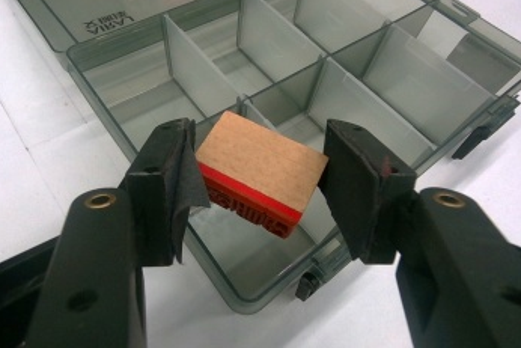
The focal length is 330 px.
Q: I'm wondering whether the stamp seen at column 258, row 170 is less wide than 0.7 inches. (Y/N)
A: N.
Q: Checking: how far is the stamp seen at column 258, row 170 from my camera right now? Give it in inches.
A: 3.8 inches.
